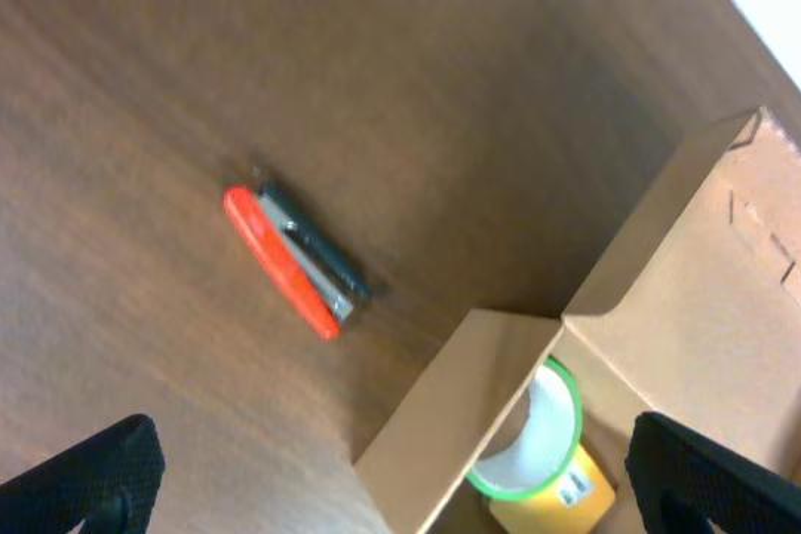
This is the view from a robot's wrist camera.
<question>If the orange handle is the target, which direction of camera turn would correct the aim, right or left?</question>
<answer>left</answer>
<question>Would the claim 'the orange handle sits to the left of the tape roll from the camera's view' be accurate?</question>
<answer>yes</answer>
